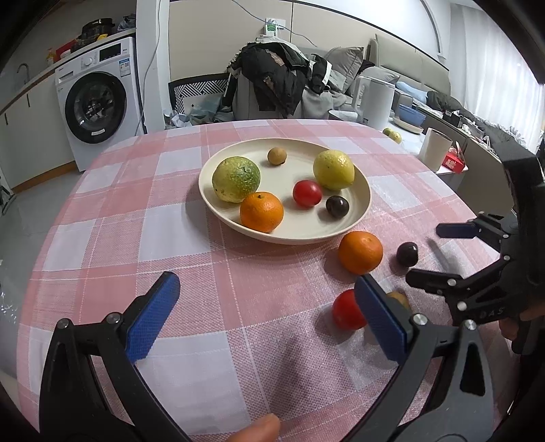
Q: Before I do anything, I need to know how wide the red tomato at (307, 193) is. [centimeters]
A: 2.9
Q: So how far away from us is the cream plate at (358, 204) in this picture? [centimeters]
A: 22.3
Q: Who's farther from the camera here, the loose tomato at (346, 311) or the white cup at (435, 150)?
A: white cup
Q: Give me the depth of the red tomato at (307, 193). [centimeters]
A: 21.0
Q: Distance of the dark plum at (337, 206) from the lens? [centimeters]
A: 20.4
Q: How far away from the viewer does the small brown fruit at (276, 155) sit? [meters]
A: 0.275
